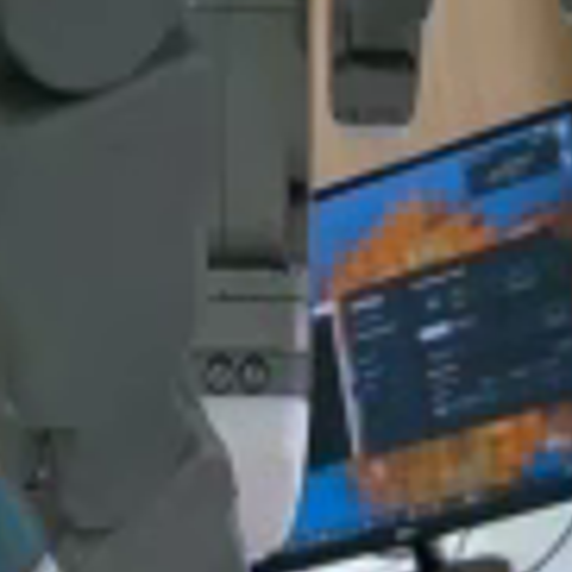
From the viewpoint of this shot, is the spot at (x=367, y=229) under 1.4m away? True or false? true
is the spot at (x=512, y=242) more distant from the lens than the spot at (x=430, y=103)
True or false? false
quick q: the spot at (x=436, y=399) under 1.5m from the cam? True or false? true
Tell me how far into the scene the spot at (x=568, y=374) sits, measured from the camera. Answer in m. Digits only. 0.922
Tell me the distance from the viewpoint to the spot at (x=562, y=361). Answer in m. Digits only. 0.924
Is it more than 2m from the camera to the spot at (x=386, y=443)? True or false? false
